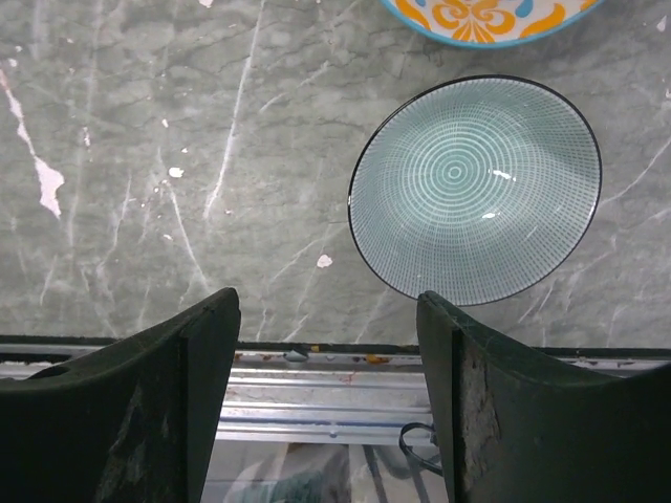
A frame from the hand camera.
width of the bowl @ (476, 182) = 11.1 cm
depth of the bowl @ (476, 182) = 22.1 cm
